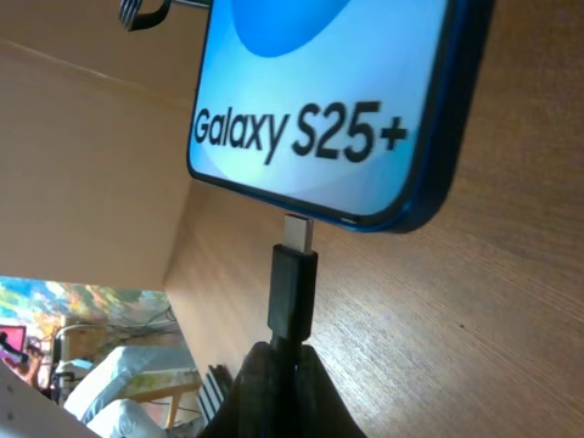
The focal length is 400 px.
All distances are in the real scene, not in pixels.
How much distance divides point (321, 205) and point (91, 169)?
765mm

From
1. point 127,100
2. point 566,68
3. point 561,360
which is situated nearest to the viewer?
point 561,360

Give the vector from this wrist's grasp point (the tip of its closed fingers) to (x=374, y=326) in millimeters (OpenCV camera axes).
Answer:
(72, 59, 250)

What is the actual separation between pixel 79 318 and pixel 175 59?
246.0 centimetres

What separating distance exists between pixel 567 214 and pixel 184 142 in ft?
2.23

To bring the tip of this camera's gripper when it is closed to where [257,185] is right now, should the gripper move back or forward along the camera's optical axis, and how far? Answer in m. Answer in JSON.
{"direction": "back", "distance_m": 0.018}

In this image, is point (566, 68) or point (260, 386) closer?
point (260, 386)

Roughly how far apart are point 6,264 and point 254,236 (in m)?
0.51

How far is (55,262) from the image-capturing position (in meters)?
0.76

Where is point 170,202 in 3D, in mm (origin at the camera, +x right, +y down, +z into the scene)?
(-249, -34, 812)

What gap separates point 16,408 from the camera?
255 mm

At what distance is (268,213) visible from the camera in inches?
20.84

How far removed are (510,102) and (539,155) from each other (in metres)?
0.05

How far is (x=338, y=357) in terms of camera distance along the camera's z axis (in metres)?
0.38

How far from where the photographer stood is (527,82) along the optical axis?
0.878 feet

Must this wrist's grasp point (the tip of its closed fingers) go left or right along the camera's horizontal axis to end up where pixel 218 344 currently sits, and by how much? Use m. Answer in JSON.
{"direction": "left", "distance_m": 0.109}

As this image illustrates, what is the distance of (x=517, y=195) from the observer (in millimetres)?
260

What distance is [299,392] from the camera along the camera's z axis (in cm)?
6.8

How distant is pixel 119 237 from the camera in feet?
2.61

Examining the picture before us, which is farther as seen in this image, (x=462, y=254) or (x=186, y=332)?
(x=186, y=332)

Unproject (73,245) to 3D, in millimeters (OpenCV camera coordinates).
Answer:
(-424, 51, 762)

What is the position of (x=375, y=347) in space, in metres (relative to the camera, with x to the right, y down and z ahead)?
(0.072, 0.110, 0.339)

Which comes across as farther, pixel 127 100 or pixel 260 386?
pixel 127 100

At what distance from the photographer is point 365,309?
0.36 meters

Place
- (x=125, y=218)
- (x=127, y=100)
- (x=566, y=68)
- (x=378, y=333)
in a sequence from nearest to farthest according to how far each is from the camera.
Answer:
1. (x=566, y=68)
2. (x=378, y=333)
3. (x=127, y=100)
4. (x=125, y=218)

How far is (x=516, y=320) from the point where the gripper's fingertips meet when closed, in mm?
210

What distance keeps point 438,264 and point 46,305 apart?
2.84m
